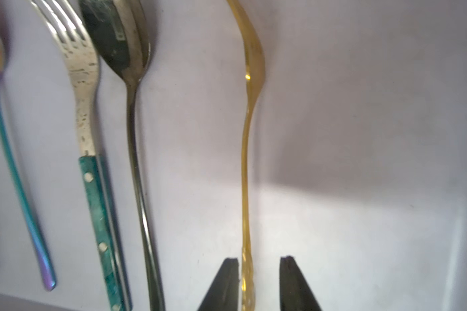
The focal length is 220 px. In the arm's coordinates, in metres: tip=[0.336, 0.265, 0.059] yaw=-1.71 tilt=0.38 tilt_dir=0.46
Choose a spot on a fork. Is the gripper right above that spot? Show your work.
Fork: at (49, 3)
Where the gripper would land: (275, 223)
Offset right in the image ≈ -0.140 m
Offset up in the image ≈ 0.122 m
Image right, in the arm's axes = (cos(yaw), sin(yaw)) = (cos(-1.71), sin(-1.71)) = (-0.139, -0.990)
Image up, in the arm's axes = (-sin(yaw), cos(yaw)) = (0.990, -0.139)
Move = offset right * image right + offset up * image up = -0.140 * (-0.139, -0.990) + 0.122 * (0.990, -0.139) = (0.140, 0.122) m
Goal = tip + move = (0.336, 0.265) + (0.140, 0.122) = (0.476, 0.387) m
Length of the move = sqrt(0.140^2 + 0.122^2) = 0.186 m
Lined up (within 0.02 m)? 0.186 >= 0.02, so no
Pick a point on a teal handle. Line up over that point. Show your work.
Teal handle: at (92, 162)
Where the gripper would land: (275, 223)
Offset right in the image ≈ -0.114 m
Offset up in the image ≈ 0.030 m
Image right, in the arm's axes = (cos(yaw), sin(yaw)) = (cos(-1.71), sin(-1.71)) = (-0.139, -0.990)
Image up, in the arm's axes = (-sin(yaw), cos(yaw)) = (0.990, -0.139)
Move = offset right * image right + offset up * image up = -0.114 * (-0.139, -0.990) + 0.030 * (0.990, -0.139) = (0.046, 0.109) m
Goal = tip + move = (0.336, 0.265) + (0.046, 0.109) = (0.382, 0.374) m
Length of the move = sqrt(0.046^2 + 0.109^2) = 0.118 m
Lined up already (within 0.02 m)? 0.118 >= 0.02, so no
